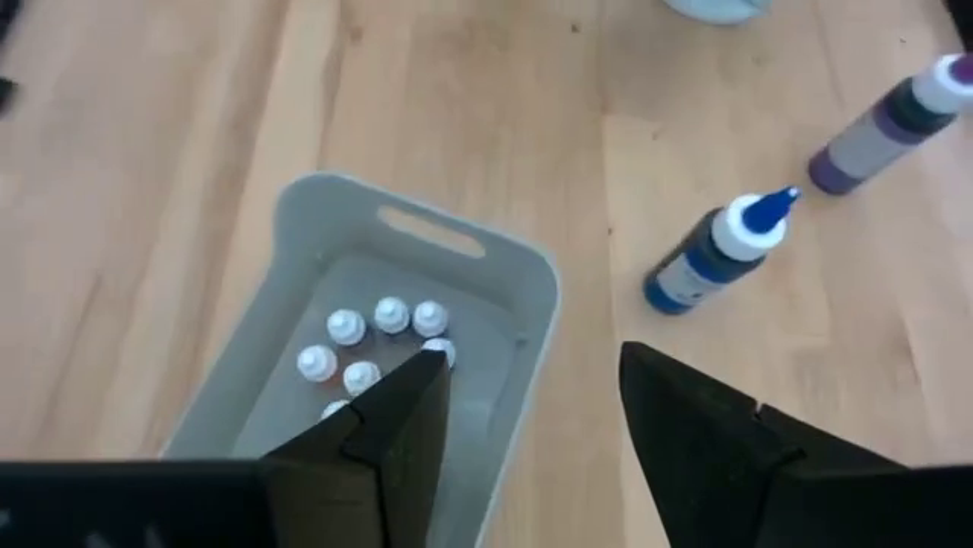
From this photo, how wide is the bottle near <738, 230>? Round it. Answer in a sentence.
In reality, the bottle near <738, 230> is 3 centimeters wide.

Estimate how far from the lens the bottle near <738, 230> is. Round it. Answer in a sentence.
The bottle near <738, 230> is at a depth of 21 centimeters.

